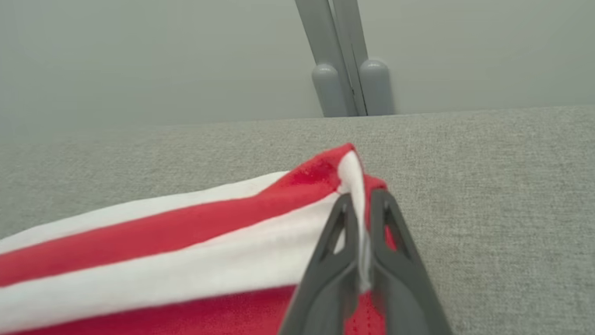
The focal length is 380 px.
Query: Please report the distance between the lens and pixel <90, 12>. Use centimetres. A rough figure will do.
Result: 57 centimetres
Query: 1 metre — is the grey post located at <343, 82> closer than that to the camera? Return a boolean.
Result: True
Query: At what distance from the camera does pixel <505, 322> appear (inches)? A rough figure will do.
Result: 5 inches
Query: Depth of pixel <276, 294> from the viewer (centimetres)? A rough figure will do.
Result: 15 centimetres
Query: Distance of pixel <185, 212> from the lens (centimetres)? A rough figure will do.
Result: 19 centimetres
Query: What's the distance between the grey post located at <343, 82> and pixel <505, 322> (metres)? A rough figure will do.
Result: 0.44 metres
